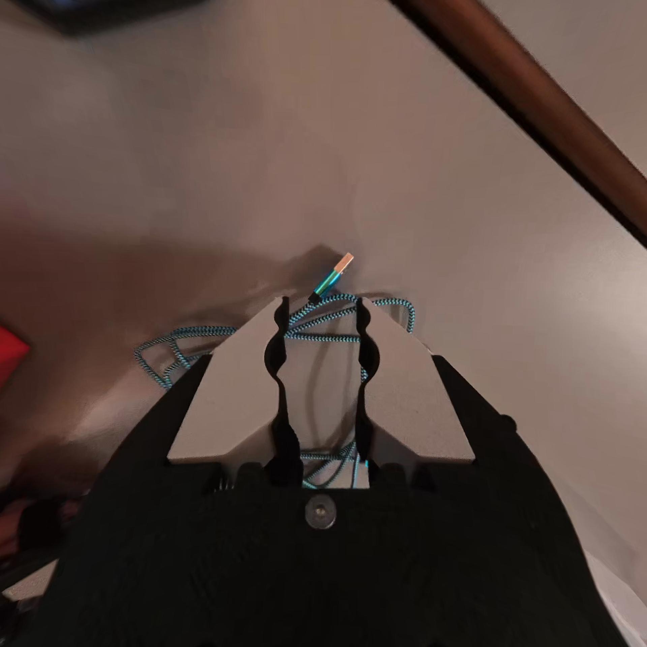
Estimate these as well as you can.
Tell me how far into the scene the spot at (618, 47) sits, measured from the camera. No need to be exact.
5 in
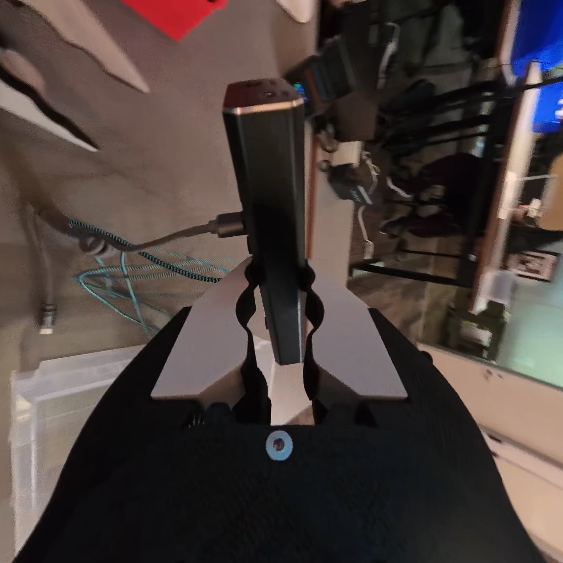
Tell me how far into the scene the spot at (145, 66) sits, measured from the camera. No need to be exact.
11 in
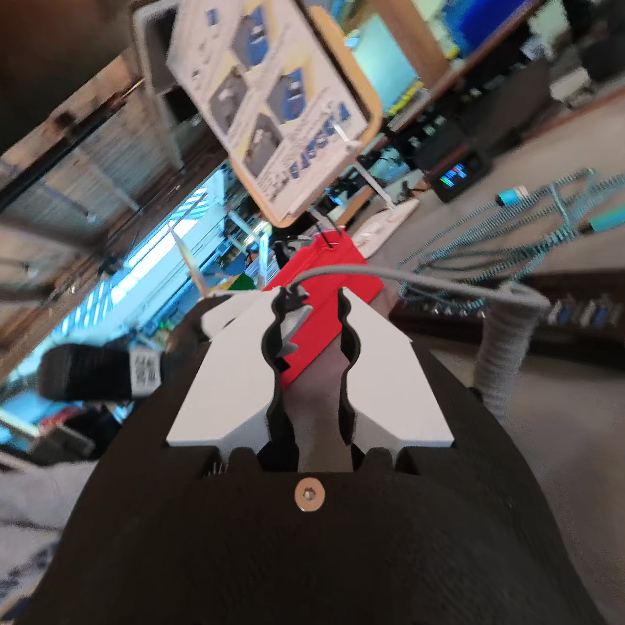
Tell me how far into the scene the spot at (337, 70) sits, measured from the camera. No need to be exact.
17 in
